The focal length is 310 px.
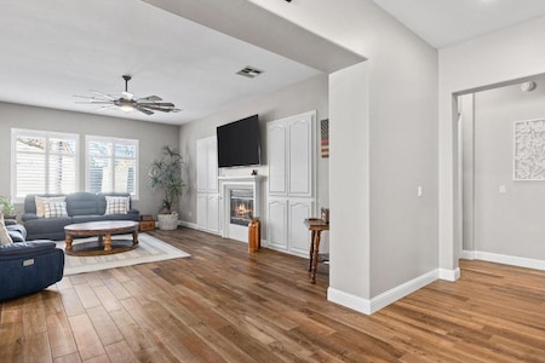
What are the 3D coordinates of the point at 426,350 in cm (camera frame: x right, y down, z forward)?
(108, 117, 204)

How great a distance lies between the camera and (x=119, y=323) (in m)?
2.57

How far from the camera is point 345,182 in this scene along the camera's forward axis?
9.48ft

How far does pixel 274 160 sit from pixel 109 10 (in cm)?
317

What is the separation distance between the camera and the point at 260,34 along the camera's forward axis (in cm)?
225

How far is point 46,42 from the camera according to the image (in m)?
3.80

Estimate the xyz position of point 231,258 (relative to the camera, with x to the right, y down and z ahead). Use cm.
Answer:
(-61, 120, 475)

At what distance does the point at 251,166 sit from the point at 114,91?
2782mm

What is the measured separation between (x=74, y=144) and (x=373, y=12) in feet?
23.9

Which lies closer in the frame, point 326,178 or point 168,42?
point 168,42

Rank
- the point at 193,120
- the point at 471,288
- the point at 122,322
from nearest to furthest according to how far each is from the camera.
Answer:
the point at 122,322 < the point at 471,288 < the point at 193,120

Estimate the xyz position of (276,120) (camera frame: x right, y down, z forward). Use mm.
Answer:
(98, -1089, 5490)

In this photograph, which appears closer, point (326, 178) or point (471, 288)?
point (471, 288)

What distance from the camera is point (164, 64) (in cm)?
438

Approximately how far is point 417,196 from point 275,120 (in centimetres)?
300

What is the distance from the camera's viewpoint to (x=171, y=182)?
8.25 meters

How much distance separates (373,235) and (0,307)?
11.7 ft

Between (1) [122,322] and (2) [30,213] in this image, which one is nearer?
(1) [122,322]

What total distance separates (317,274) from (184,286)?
5.31 ft

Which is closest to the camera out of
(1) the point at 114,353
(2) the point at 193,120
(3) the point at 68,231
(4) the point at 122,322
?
(1) the point at 114,353

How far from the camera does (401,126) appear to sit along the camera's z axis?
3079 millimetres

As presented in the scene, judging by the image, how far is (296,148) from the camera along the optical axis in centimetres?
504

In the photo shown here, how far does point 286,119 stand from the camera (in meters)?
5.25
